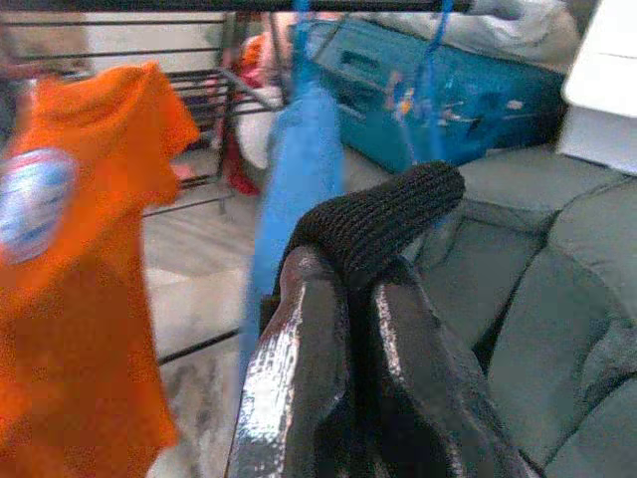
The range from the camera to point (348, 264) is 2.9 in.
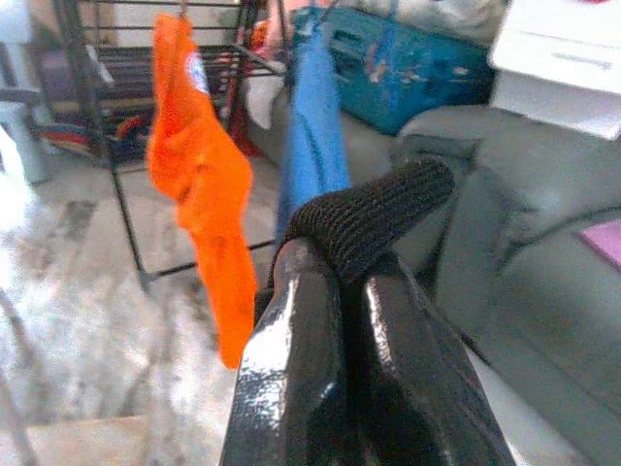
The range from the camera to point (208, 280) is 21.8 in.
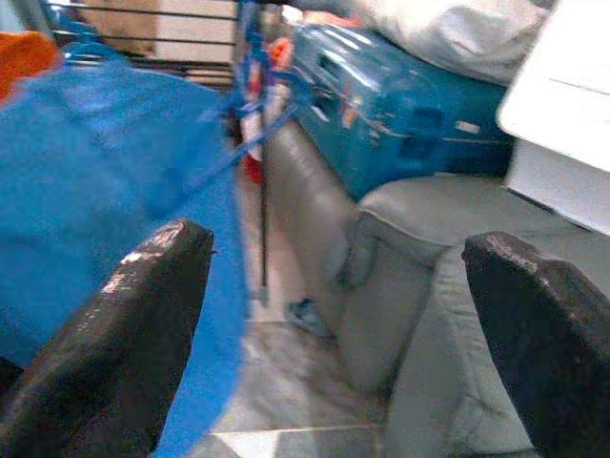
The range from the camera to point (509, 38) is 24.8 in.
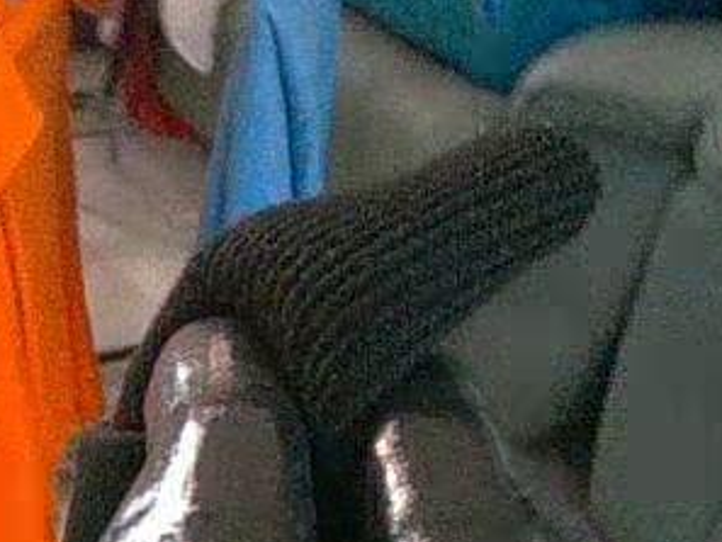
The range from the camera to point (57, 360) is 25.2 in.
